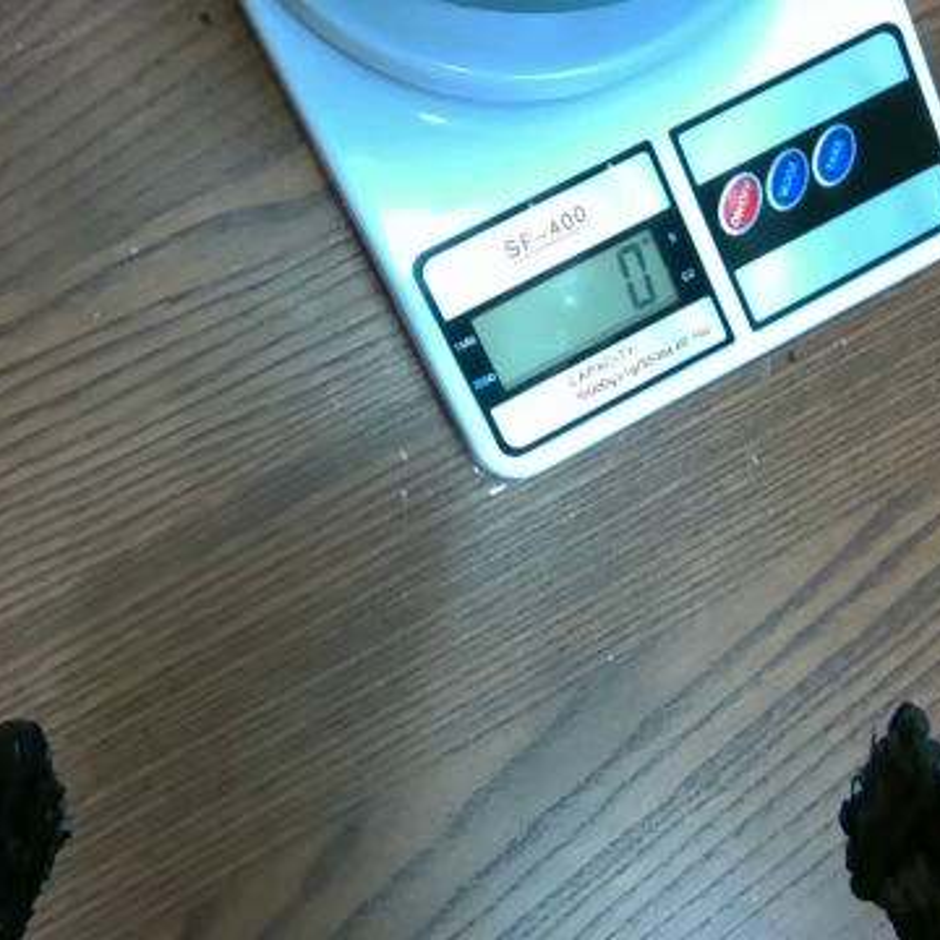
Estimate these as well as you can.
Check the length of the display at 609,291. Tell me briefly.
around 2.0 inches

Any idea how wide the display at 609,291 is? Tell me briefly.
Best guess: 0.8 inches.

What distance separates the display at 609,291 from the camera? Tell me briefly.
That's 8.4 inches.

